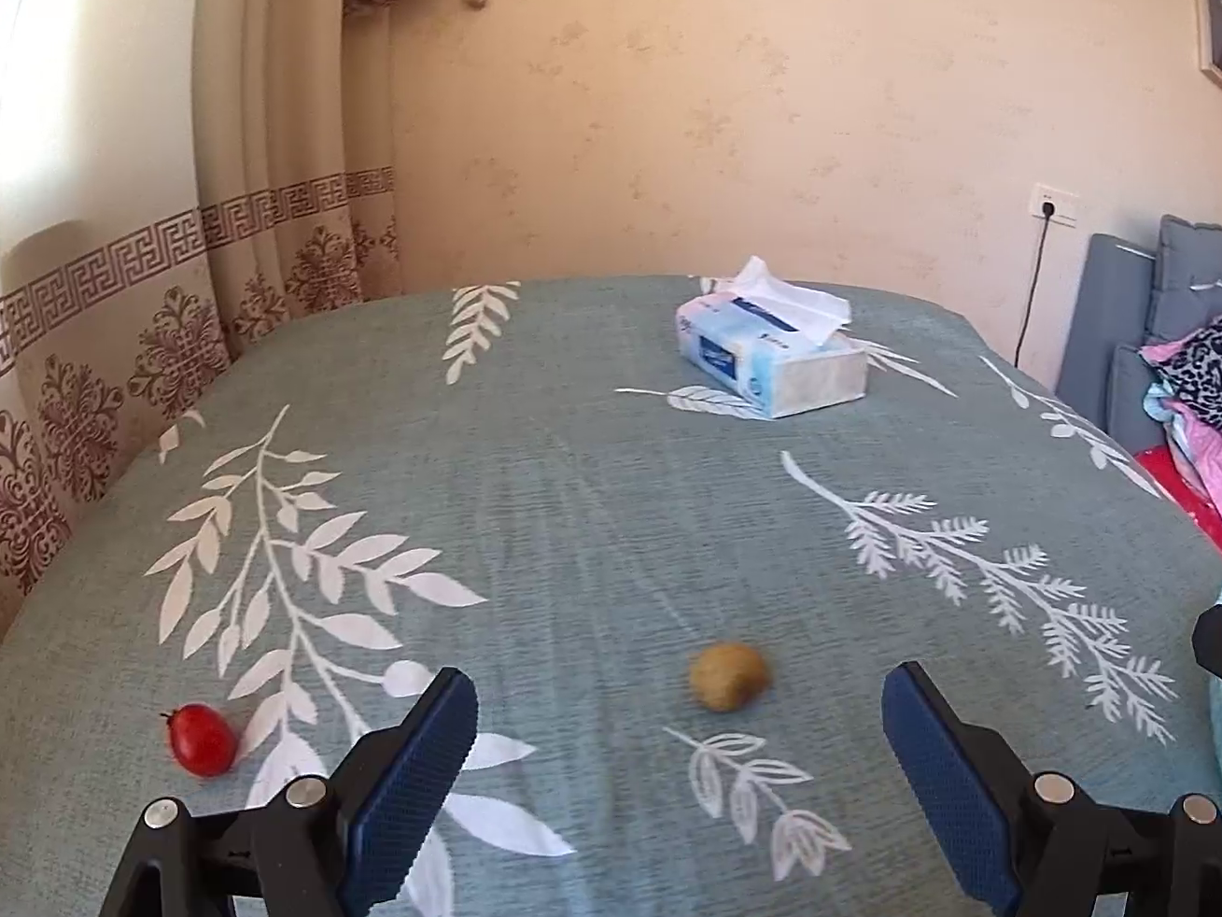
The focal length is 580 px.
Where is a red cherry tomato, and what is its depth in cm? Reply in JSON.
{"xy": [205, 730], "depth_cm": 15.0}
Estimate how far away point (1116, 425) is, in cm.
119.7
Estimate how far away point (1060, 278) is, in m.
1.211
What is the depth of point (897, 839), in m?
0.164
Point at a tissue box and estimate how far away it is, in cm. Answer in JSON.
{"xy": [739, 343], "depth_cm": 37.7}
